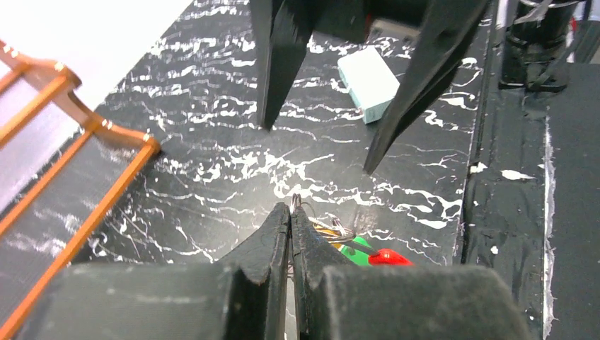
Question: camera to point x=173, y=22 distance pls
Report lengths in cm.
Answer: 77.3 centimeters.

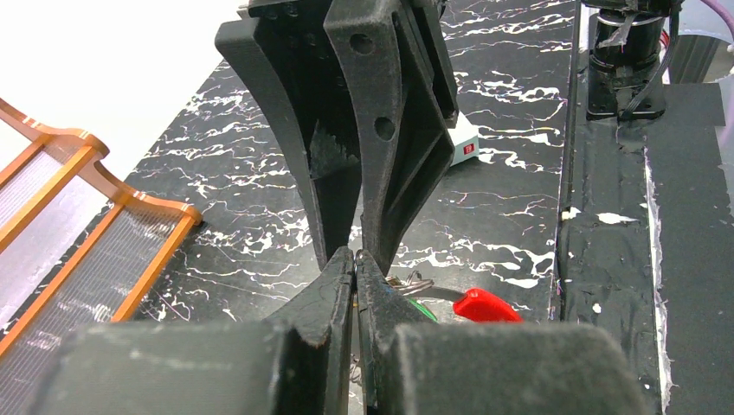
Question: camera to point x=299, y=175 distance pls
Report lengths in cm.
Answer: 17.0 centimeters.

